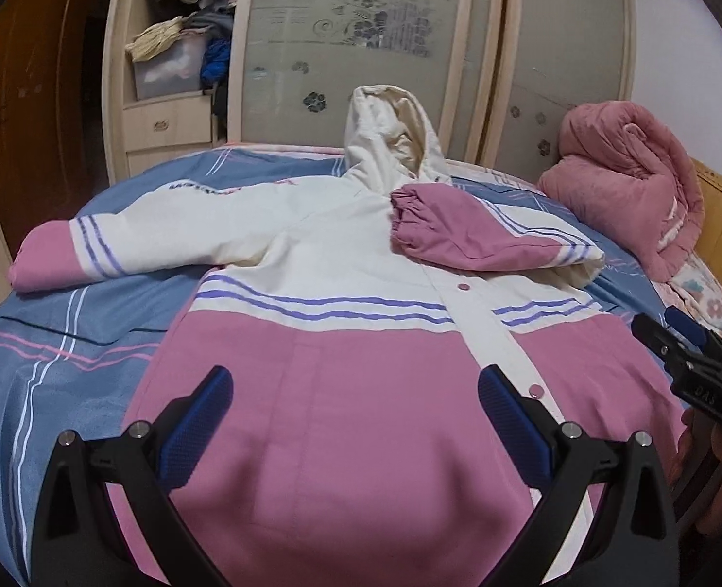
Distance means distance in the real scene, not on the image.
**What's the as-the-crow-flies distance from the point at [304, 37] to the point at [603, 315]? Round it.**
110 cm.

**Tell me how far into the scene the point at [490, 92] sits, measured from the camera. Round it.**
92 cm.

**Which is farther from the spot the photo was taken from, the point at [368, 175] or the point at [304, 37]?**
The point at [304, 37].

